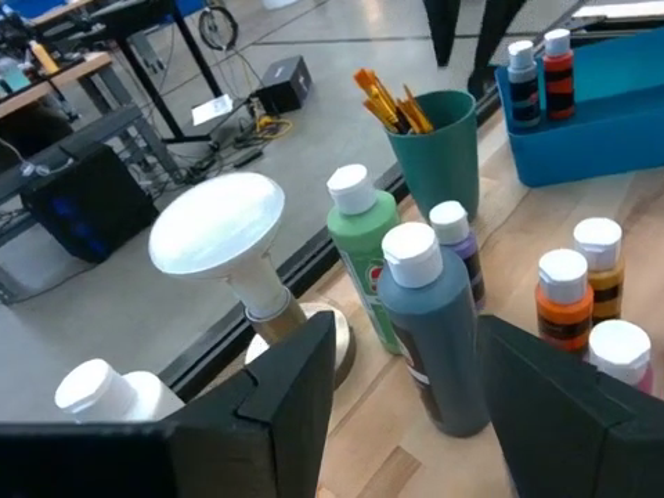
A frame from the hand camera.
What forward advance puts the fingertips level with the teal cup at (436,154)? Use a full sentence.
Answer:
The gripper's remaining advance to be level with the teal cup at (436,154) is 11.9 inches.
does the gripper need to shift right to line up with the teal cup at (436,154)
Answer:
yes
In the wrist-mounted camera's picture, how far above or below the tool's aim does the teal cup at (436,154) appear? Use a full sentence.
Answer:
Measured in the wrist cam image, the teal cup at (436,154)'s vertical distance from the end effector's aim line is 0.1 inches up.
